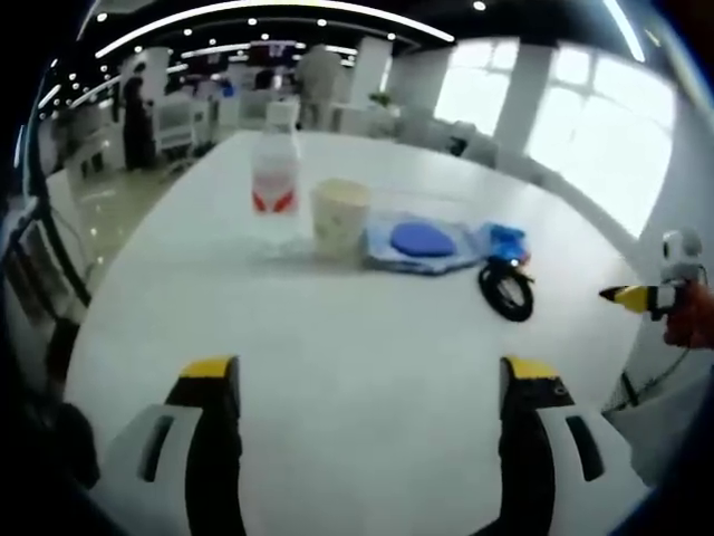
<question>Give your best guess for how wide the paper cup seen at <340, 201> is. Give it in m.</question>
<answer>0.059</answer>
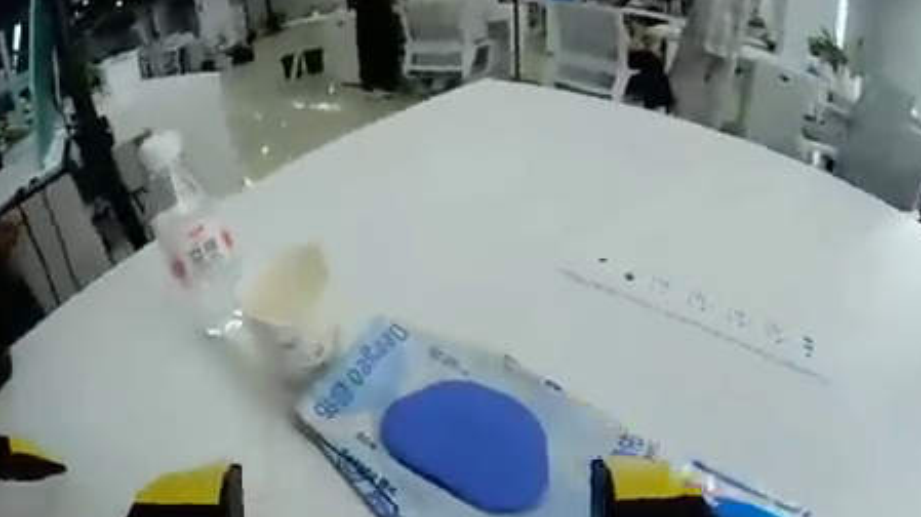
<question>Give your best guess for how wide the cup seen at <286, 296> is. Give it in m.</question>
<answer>0.053</answer>
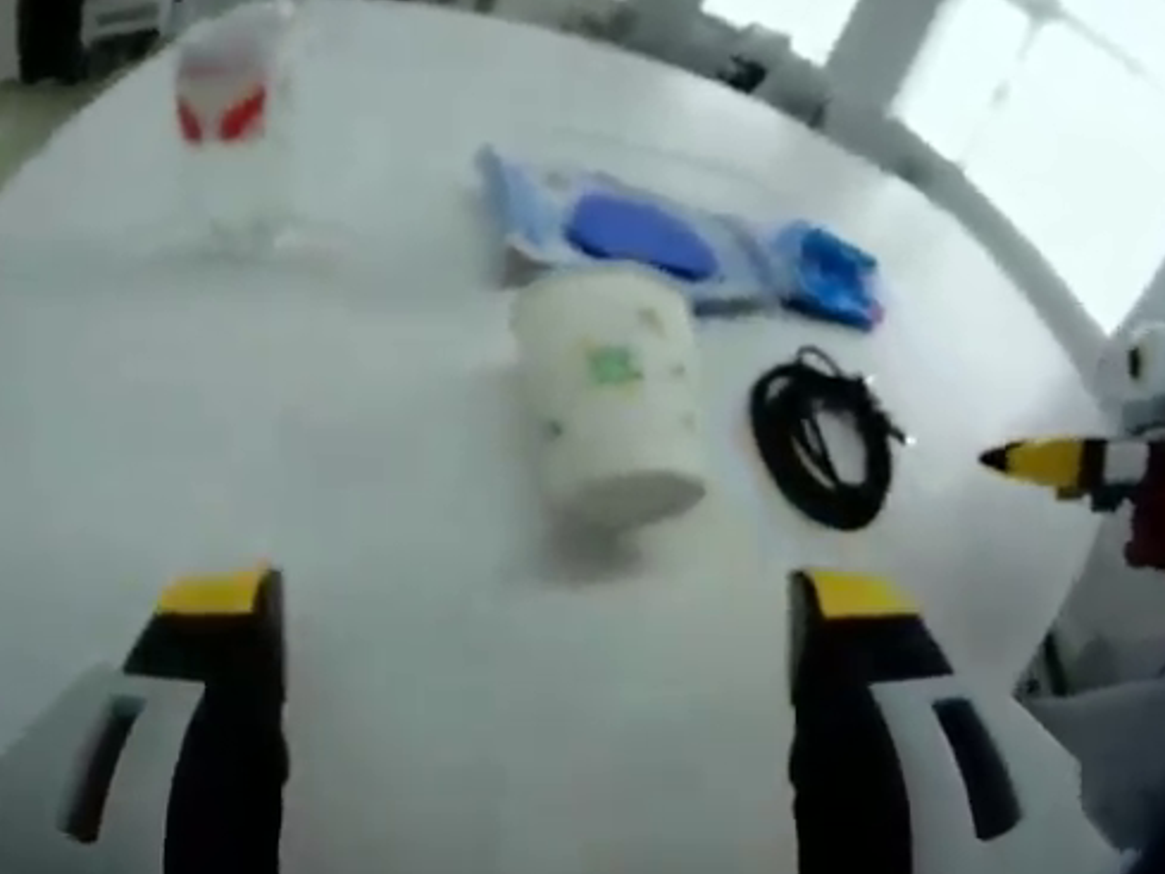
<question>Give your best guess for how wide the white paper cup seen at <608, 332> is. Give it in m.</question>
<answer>0.057</answer>
